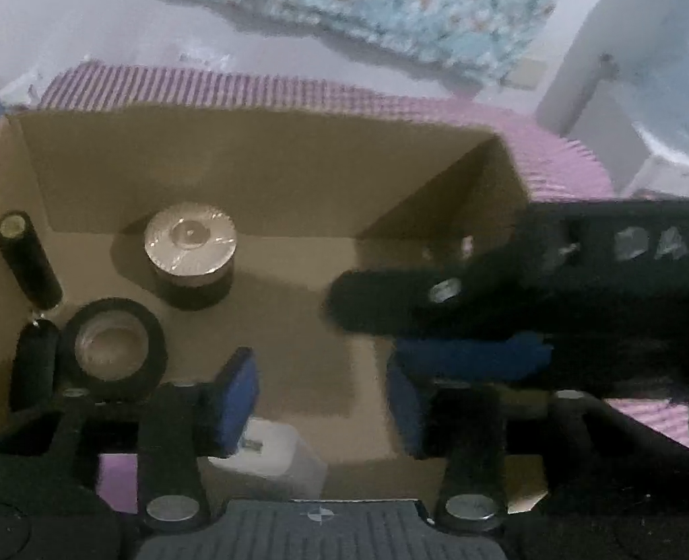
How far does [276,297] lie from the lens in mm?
316

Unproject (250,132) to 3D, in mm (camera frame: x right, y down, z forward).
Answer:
(-52, -80, 266)

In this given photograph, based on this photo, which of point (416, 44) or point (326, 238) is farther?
point (416, 44)

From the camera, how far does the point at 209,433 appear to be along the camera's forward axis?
0.305ft

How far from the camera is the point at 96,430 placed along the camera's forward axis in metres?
0.085

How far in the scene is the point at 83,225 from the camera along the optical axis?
0.991 feet

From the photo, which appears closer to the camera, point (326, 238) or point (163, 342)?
point (163, 342)

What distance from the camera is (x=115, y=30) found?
2.526ft

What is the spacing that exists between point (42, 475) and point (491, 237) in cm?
27.2

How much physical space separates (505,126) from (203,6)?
59.4 cm

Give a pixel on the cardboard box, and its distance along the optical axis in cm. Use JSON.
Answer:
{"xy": [254, 157], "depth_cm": 28.1}

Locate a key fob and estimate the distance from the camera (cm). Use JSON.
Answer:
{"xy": [36, 366], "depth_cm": 23.9}

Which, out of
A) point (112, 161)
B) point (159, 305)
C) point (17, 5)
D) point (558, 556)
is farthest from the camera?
point (17, 5)

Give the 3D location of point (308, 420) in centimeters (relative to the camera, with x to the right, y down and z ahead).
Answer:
(-1.9, 7.9, 27.6)

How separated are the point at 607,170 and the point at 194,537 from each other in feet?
3.365

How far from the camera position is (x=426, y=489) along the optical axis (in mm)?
264

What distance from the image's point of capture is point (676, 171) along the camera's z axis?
0.798 m

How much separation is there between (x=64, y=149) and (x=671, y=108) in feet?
3.073

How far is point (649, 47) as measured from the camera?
0.795m
